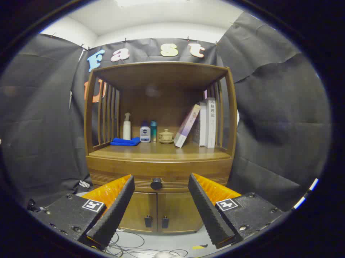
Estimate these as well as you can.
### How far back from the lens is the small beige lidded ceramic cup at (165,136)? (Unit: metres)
roughly 0.613 metres

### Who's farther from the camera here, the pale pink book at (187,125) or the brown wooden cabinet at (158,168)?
the pale pink book

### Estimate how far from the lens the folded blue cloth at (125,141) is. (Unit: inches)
roughly 21.0 inches

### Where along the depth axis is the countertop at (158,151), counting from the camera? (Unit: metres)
roughly 0.456 metres

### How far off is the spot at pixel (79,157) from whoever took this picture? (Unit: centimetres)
roughly 90.0 centimetres

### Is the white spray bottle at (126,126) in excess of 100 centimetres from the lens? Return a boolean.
false

